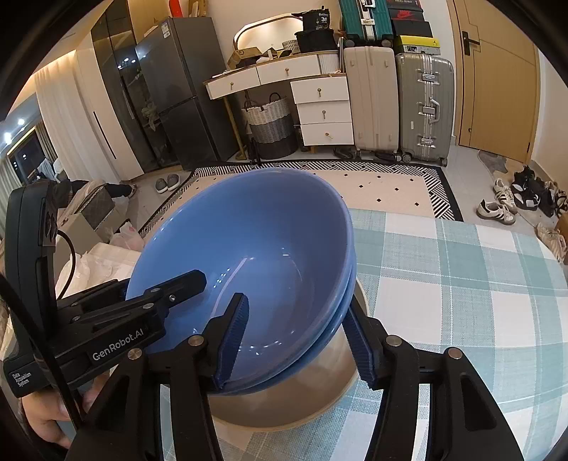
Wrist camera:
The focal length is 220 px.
Give the depth of point <248, 65> relative to the camera. Answer in centimeters.
116.7

Need the farther of the beige plate located at <284, 400> and point <404, 381> from the camera.
beige plate located at <284, 400>

What's the camera depth reading for point <318, 132>? Answer in centimeters.
144.8

Which one is more in the foreground, point <192, 345> or the checked tablecloth located at <462, 284>?
point <192, 345>

checking depth order, point <171, 117> or point <201, 161> nearer the camera?
point <171, 117>

